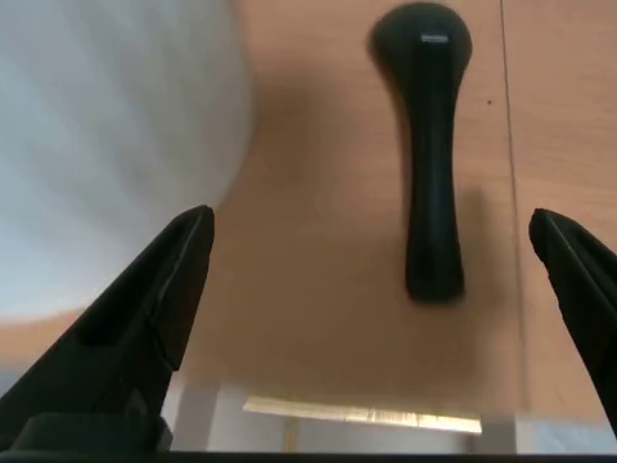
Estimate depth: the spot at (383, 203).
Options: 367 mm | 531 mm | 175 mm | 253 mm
175 mm
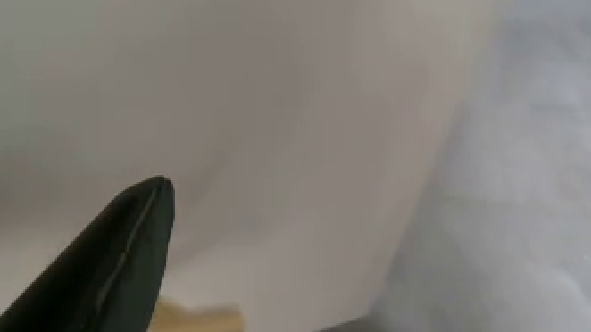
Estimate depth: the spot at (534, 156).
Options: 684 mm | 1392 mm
684 mm
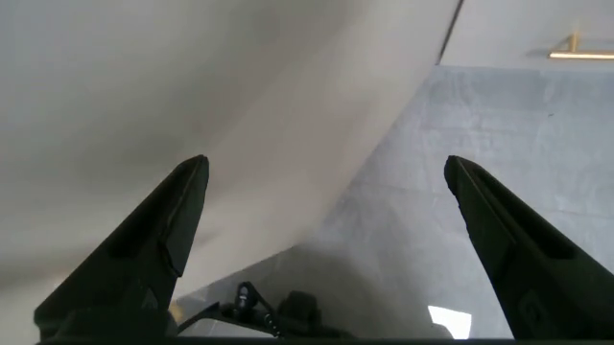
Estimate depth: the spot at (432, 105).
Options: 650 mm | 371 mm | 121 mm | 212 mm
650 mm
